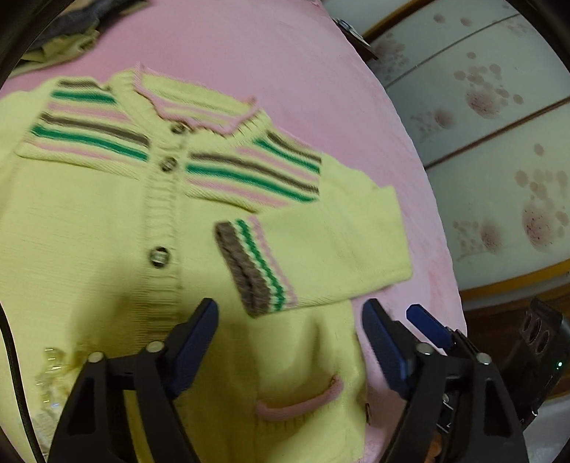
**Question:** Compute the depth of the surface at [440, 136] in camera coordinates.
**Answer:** 95.3 cm from the camera.

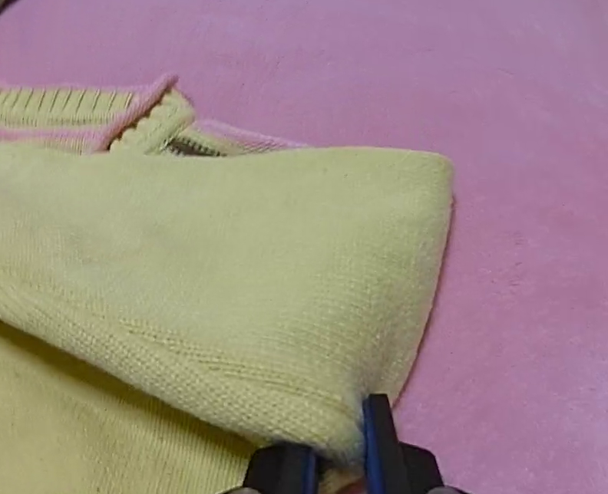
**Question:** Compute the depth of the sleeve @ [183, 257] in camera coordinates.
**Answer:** 13.9 cm from the camera.

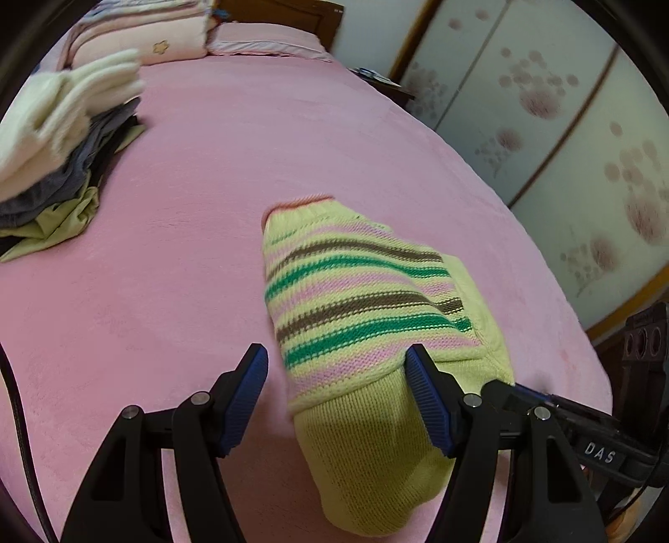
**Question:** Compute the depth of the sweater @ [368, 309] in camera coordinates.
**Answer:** 13.1 cm from the camera.

